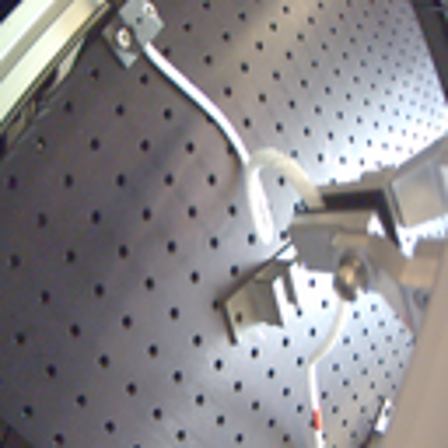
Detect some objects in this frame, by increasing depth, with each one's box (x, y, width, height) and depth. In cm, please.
- metal bracket: [102, 0, 62, 70]; 22.5 cm
- metal bracket: [224, 245, 74, 98]; 27.3 cm

